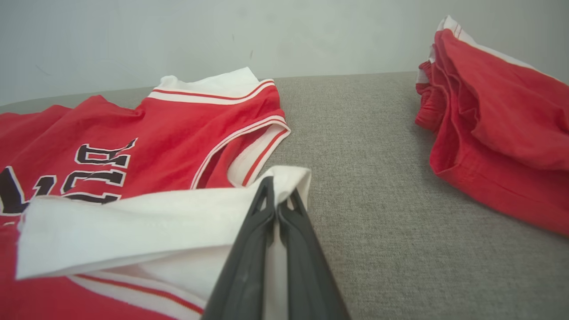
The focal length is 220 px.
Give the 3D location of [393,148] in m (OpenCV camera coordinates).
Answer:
(0.093, -0.009, 0.184)

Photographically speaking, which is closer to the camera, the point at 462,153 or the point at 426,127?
the point at 462,153

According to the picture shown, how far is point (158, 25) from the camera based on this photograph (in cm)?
45.3

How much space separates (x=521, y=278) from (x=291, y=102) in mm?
232

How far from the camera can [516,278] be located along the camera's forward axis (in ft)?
0.357

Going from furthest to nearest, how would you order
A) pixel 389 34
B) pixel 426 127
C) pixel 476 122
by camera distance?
pixel 389 34 > pixel 426 127 > pixel 476 122

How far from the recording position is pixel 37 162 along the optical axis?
0.189 meters

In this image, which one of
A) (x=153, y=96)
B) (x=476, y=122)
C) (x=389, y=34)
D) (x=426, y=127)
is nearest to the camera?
(x=476, y=122)

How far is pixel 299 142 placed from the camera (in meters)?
0.198

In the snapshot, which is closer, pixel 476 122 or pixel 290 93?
pixel 476 122

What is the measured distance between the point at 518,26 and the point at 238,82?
55.8cm

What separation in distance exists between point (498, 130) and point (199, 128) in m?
0.221

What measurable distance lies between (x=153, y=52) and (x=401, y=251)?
0.597 m

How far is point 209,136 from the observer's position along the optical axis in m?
0.197

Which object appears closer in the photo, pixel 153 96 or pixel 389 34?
pixel 153 96

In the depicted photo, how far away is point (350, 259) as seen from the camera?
124mm

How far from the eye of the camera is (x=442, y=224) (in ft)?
0.435

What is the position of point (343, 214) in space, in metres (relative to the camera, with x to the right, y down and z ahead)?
(0.040, 0.036, 0.143)

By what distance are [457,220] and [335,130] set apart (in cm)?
11.5

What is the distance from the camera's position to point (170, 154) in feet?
0.614

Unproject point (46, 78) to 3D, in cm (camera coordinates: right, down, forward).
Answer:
(-62.6, -21.4, 54.4)

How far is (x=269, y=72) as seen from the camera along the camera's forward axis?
0.510 metres

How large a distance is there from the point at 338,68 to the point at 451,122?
397 mm
